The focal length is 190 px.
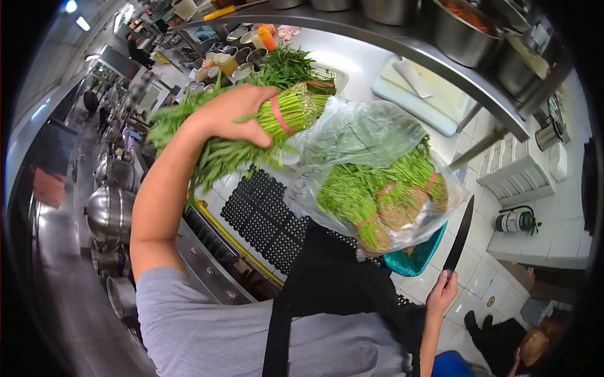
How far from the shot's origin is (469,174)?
1.216 meters

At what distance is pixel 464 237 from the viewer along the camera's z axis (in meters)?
0.313

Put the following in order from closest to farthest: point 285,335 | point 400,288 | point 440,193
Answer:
point 285,335 < point 440,193 < point 400,288

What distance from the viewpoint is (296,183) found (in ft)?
1.766

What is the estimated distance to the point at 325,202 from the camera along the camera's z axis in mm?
565

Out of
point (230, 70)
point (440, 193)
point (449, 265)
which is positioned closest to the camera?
point (449, 265)

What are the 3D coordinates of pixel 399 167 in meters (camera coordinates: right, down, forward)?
(0.313, -0.060, 0.564)

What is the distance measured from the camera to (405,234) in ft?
1.742

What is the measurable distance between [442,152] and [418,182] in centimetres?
17.1

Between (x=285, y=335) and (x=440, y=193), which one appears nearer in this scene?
(x=285, y=335)

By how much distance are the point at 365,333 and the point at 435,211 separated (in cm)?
46.6

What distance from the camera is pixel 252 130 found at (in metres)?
0.286

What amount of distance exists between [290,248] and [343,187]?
1086mm

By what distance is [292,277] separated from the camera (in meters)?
0.548

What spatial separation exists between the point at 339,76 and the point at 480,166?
1.546 meters

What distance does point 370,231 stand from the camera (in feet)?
1.740

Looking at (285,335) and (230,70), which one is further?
(230,70)

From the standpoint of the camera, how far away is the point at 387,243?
1.640 feet

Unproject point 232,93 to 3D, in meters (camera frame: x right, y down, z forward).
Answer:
(-0.110, -0.145, 0.263)

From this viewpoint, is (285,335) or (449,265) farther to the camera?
(449,265)

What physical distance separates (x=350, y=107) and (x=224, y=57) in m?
0.733

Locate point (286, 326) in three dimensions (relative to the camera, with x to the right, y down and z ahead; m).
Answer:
(-0.020, 0.180, 0.198)

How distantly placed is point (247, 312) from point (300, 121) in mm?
298
